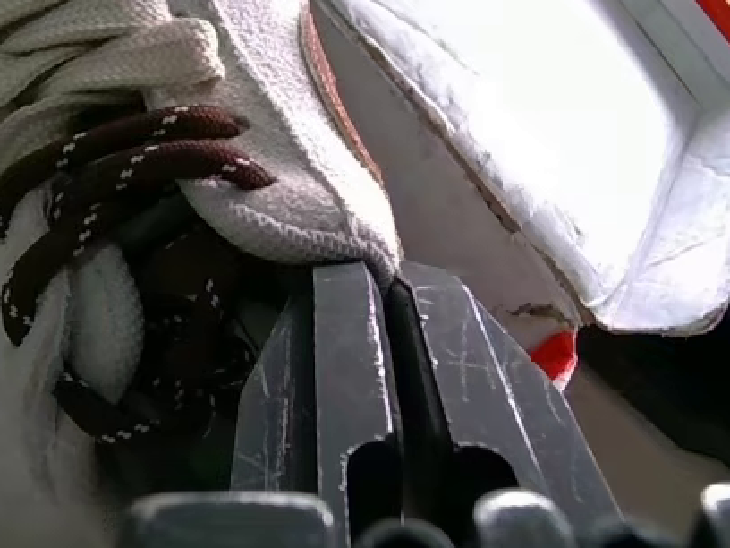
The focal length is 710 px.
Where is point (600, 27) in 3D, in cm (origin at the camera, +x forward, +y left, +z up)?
(27.0, -8.9, 9.4)

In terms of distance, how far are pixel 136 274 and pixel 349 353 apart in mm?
33

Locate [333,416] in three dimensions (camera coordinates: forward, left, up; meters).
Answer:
(0.066, 0.003, -0.013)

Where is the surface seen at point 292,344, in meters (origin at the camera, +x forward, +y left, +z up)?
(0.078, 0.008, -0.008)

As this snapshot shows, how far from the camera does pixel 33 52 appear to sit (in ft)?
0.31

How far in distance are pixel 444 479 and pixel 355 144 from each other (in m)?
0.06

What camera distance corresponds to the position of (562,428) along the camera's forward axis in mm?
71

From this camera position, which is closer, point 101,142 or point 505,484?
point 505,484

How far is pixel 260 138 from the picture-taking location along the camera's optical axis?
95mm

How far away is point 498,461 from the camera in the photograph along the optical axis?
0.217 ft

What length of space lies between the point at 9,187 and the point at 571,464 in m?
0.07

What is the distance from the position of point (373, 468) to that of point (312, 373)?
12mm

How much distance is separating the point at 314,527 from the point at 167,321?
0.156 feet

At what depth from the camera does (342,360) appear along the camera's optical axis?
71 mm

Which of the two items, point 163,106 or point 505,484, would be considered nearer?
point 505,484

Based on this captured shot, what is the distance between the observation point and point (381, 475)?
0.219ft

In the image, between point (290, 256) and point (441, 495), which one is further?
point (290, 256)

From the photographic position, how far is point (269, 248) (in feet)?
0.29

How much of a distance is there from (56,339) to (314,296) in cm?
3.3

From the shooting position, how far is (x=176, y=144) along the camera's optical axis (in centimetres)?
8.7

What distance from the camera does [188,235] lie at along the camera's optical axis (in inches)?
3.62
